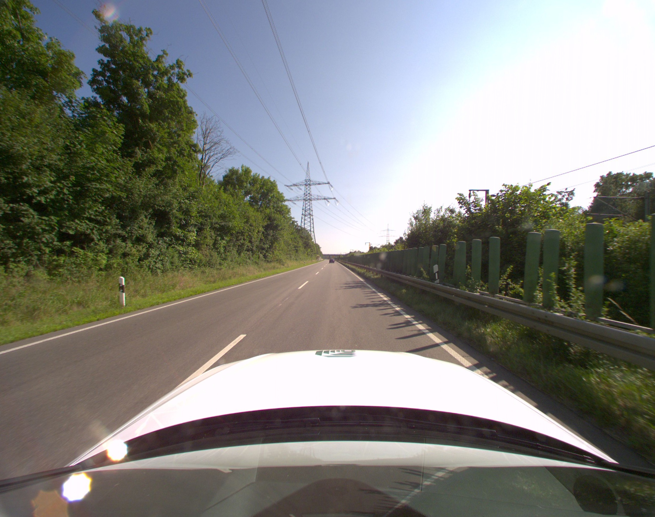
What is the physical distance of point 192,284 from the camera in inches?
554

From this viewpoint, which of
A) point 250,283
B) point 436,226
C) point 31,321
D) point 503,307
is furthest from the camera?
point 250,283

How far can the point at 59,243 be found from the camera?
30.7 feet

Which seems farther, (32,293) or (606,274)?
(32,293)

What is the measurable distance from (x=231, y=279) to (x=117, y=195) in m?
9.60

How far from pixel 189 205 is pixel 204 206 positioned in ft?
6.60

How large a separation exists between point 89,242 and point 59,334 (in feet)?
25.0

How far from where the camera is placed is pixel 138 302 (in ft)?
28.0

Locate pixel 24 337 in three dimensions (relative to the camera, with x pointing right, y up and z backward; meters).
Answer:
(-6.13, -1.58, -4.89)

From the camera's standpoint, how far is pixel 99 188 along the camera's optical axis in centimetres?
942

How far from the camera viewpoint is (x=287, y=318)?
620cm

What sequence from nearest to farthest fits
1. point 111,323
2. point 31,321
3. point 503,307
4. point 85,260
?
point 503,307
point 111,323
point 31,321
point 85,260

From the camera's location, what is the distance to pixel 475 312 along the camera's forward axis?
5.66 metres

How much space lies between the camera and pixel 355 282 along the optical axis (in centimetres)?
1554

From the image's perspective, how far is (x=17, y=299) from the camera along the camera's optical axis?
7.05 meters

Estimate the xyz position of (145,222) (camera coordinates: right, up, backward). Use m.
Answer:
(-9.77, 1.80, -12.86)

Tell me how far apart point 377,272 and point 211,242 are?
1331 cm

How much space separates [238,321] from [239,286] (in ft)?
26.8

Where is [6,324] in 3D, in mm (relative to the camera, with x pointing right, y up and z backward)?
(-8107, -1656, -6102)

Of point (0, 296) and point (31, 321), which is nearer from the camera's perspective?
point (31, 321)

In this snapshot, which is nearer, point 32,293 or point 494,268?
point 494,268

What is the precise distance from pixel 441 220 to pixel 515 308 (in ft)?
34.8

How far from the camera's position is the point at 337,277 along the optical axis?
64.3 feet
